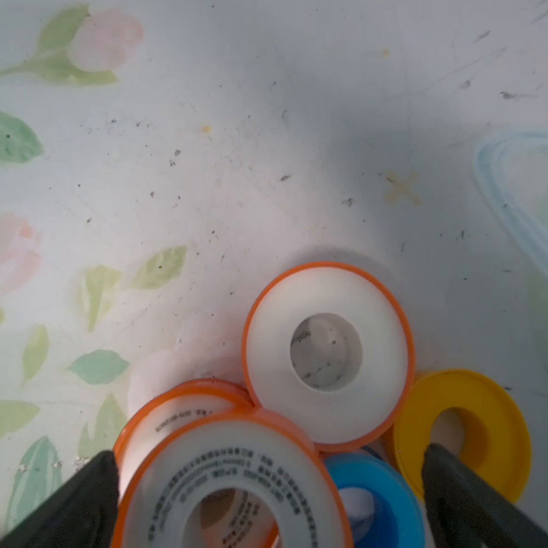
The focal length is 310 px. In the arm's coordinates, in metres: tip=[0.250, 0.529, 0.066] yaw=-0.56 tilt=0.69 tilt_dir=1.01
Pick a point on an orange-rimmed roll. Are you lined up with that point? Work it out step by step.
Orange-rimmed roll: pixel (329, 356)
Spot straight below the gripper: (263, 460)
Error right in the image: about 0.033 m
Error up in the image: about 0.030 m
Image right, in the arm's axes = (cos(yaw), sin(yaw)) = (cos(-0.56), sin(-0.56)) = (0.847, -0.531)
Image up, in the arm's axes = (-sin(yaw), cos(yaw)) = (0.531, 0.847)
Move = error right * image right + error up * image up = 0.033 * (0.847, -0.531) + 0.030 * (0.531, 0.847) = (0.044, 0.008) m
Goal = tip + move = (0.250, 0.529) + (0.044, 0.008) = (0.294, 0.537) m
Distance to move = sqrt(0.044^2 + 0.008^2) = 0.045 m
Lined up (within 0.02 m)? 0.045 >= 0.02, so no
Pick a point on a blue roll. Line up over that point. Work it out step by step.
Blue roll: pixel (396, 529)
Spot straight below the gripper: (263, 460)
Error right in the image: about 0.053 m
Error up in the image: about -0.033 m
Image right, in the arm's axes = (cos(yaw), sin(yaw)) = (cos(-0.56), sin(-0.56)) = (0.847, -0.531)
Image up, in the arm's axes = (-sin(yaw), cos(yaw)) = (0.531, 0.847)
Move = error right * image right + error up * image up = 0.053 * (0.847, -0.531) + (-0.033) * (0.531, 0.847) = (0.027, -0.056) m
Goal = tip + move = (0.250, 0.529) + (0.027, -0.056) = (0.277, 0.473) m
Distance to move = sqrt(0.027^2 + (-0.056)^2) = 0.062 m
Already lined up (within 0.02 m)? 0.062 >= 0.02, so no
